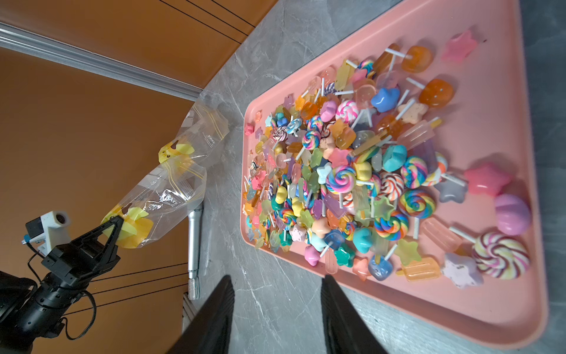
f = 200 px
How should the jaws travel relative to themselves to get to the pink tray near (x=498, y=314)?
A) left by 153mm / down by 56mm / forward by 21mm B) right by 153mm / up by 56mm / forward by 21mm C) left by 153mm / up by 56mm / forward by 21mm D) right by 153mm / down by 56mm / forward by 21mm

D)

Looking at this frame, should the TCP go left to align with the ziploc bag near (x=160, y=202)?
A) Yes B) No

A)

Estimate the distance between the camera and the ziploc bag near (x=160, y=202).
A) 410mm B) 1541mm C) 795mm

A)

